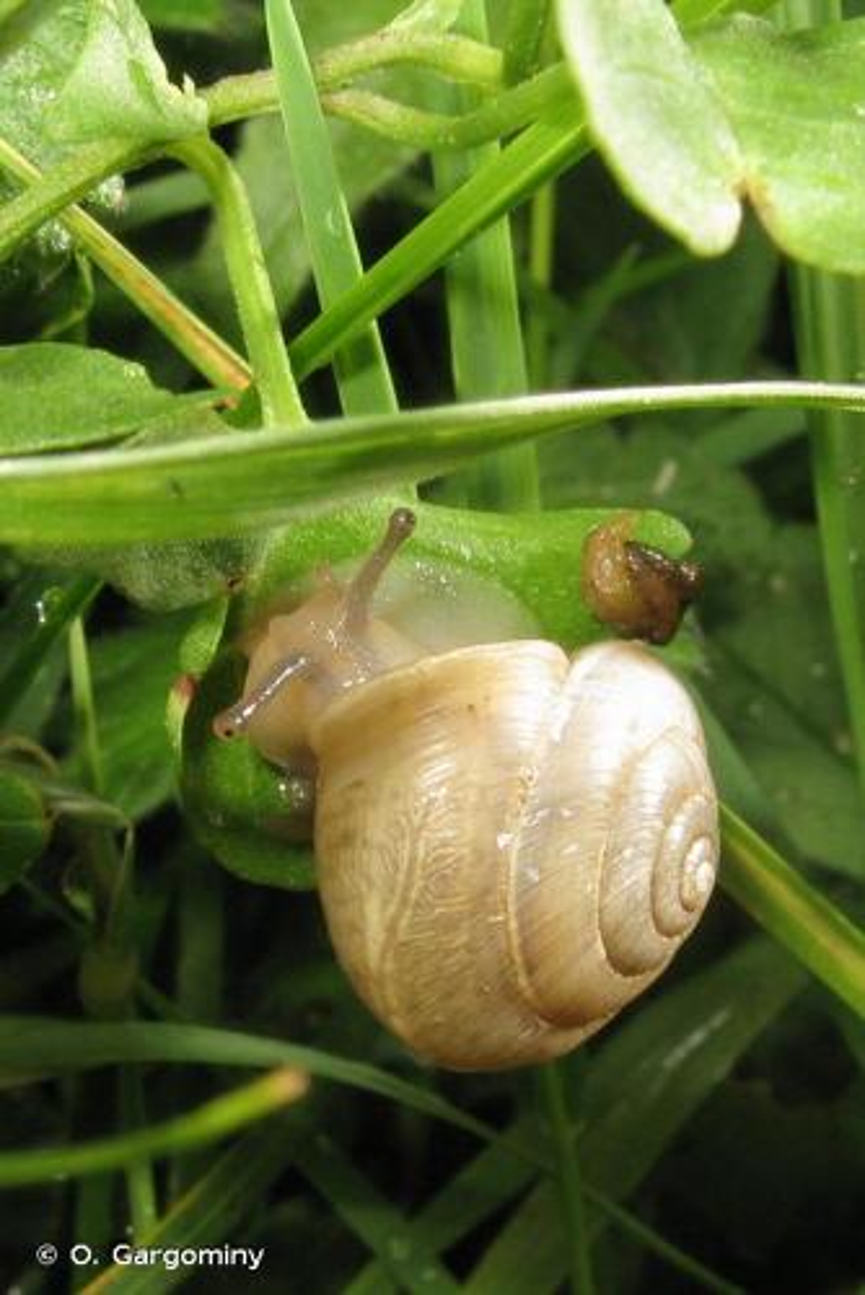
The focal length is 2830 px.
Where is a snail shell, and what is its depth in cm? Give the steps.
Position in the image: (490, 822)
Endpoints: (299, 609), (640, 988)
Span in the image = sqrt((640 - 299)**2 + (988 - 609)**2) = 510 px
True span ~ 1.6 cm
Distance = focal length * true span / span in the image = 2830 * 1.6 / 510 = 8.9 cm
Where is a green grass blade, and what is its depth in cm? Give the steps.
Position in the image: (446, 231)
Endpoints: (293, 363), (578, 117)
Span in the image = sqrt((578 - 293)**2 + (363 - 117)**2) = 376 px
True span ~ 1.1 cm
Distance = focal length * true span / span in the image = 2830 * 1.1 / 376 = 8.3 cm
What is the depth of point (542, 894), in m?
0.090
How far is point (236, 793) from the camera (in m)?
0.090
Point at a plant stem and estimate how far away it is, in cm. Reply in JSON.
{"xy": [247, 283], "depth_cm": 8.5}
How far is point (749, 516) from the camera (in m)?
0.128
